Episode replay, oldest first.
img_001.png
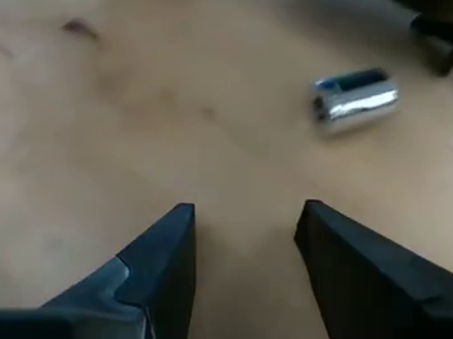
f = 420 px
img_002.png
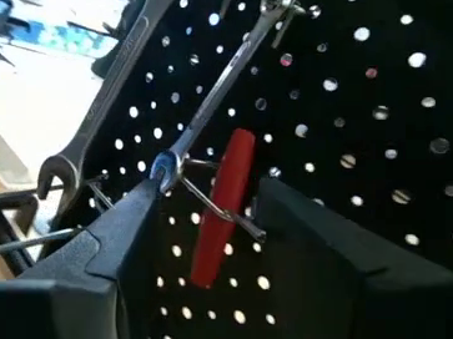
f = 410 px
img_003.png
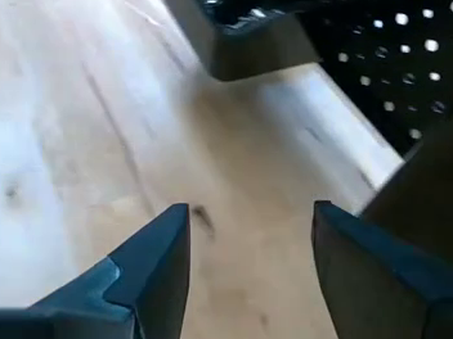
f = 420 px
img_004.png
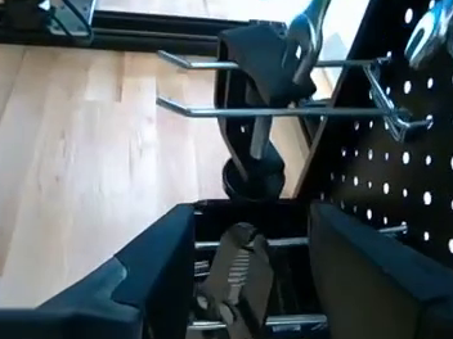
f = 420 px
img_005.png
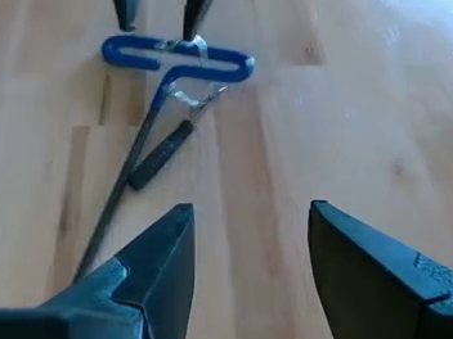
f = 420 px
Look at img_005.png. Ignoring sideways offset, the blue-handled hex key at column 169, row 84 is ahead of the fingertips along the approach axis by 18.1 cm.
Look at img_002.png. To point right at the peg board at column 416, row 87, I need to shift 8.8 cm to the right and 1.3 cm up.
